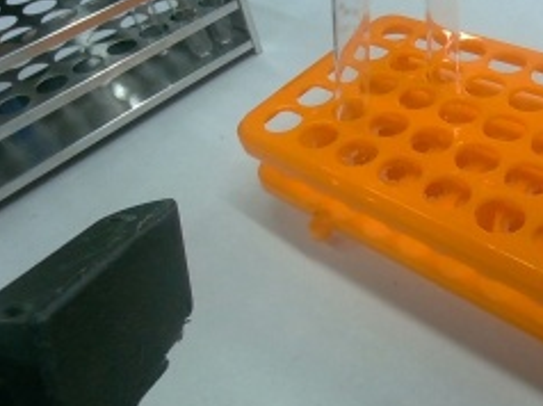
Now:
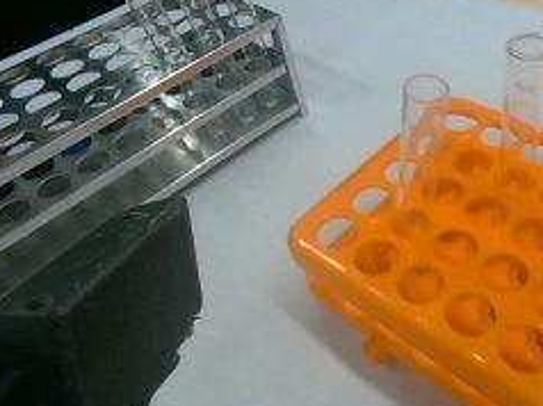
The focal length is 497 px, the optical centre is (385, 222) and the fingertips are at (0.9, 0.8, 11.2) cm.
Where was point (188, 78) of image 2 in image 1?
[142, 4]
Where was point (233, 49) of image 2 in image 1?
out of view
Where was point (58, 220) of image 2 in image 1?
[11, 138]
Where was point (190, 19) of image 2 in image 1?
out of view
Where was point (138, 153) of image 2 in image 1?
[93, 77]
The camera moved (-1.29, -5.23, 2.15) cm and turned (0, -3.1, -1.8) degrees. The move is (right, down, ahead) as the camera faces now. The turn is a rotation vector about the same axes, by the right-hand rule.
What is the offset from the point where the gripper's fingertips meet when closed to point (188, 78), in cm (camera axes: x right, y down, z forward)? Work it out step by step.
Match in image 1: (142, 4)
Lens distortion: small
With the camera's turn undone = (142, 4) rotated by (0, 3.1, 1.8) degrees = (181, 2)
Parallax in y = 2 − 78 = -76 px
Pixels from centre = 2 − 222 = -220 px
Depth = (focal length × move down − pixels from centre × move ahead) ÷ parallax = (497 × (-5.23) − (-220) × 2.15) ÷ (-76) = (-2599.31 − (-473)) ÷ (-76) = -2126.31 ÷ (-76) = 28.0 cm
Right of the camera = (x − centre x) × depth ÷ focal length = (188 − 385) × 28.0 ÷ 497 = -11.1 cm
Down from the camera = (y − centre y) × depth ÷ focal length = (78 − 222) × 28.0 ÷ 497 = -8.1 cm
From the fingertips = (right, down, depth) − fingertips = (-11.1, -8.1, 28.0) − (0.9, 0.8, 11.2) = (-12.0, -8.9, 16.8) cm
Is that point where the fingertips would close? no
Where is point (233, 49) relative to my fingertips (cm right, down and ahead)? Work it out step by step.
Match in image 1: out of view, so can't triangulate
Depth ≈ 28.5 cm
Right of the camera = (x − centre x) × depth ÷ focal length = (233 − 385) × 28.5 ÷ 497 = -8.7 cm
Down from the camera = (y − centre y) × depth ÷ focal length = (49 − 222) × 28.5 ÷ 497 = -9.9 cm
From the fingertips = (right, down, depth) − fingertips = (-8.7, -9.9, 28.5) − (0.9, 0.8, 11.2) = (-9.6, -10.7, 17.3) cm
Is that point where the fingertips would close? no
